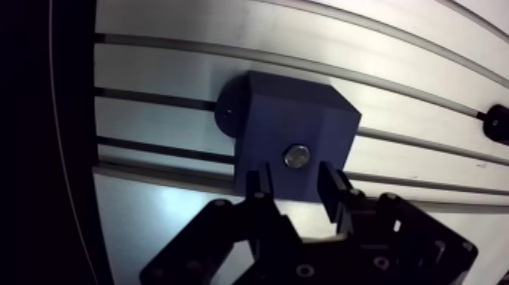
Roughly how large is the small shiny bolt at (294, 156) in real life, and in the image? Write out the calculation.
True size: about 1.8 cm
Edges: (283, 156), (310, 156)
Size in the image = 310 - 283 = 27 px
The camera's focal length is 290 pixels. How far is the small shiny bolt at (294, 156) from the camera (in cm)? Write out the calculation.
Distance = focal length * true size / size in the image = 290 * 1.8 / 27 = 19.3 cm
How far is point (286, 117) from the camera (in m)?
0.181
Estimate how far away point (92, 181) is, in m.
0.279
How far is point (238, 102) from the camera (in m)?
0.236
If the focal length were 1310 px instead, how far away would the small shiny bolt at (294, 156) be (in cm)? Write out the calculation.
Distance = focal length * true size / size in the image = 1310 * 1.8 / 27 = 87.3 cm
